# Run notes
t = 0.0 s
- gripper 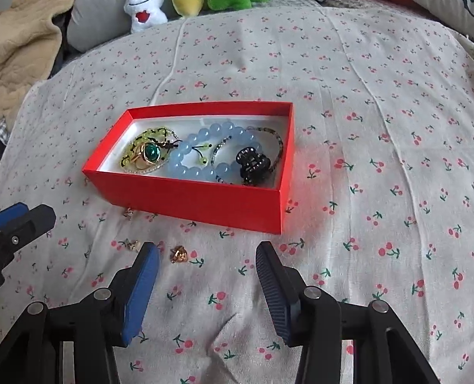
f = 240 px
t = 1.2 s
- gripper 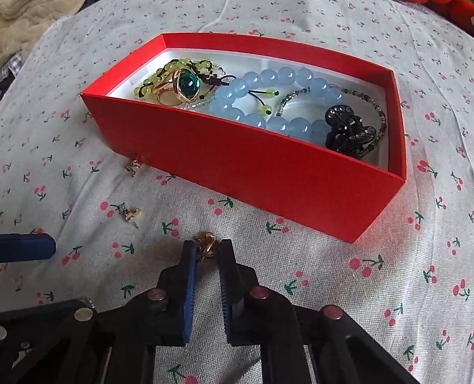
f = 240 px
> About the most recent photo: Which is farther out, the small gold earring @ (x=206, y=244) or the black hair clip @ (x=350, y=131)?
The small gold earring
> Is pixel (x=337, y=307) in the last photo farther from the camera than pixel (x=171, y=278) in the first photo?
No
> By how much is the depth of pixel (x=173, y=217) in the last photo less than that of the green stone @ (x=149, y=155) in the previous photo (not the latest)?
6.2 centimetres
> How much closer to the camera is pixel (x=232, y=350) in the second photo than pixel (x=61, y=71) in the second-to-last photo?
37.9 centimetres
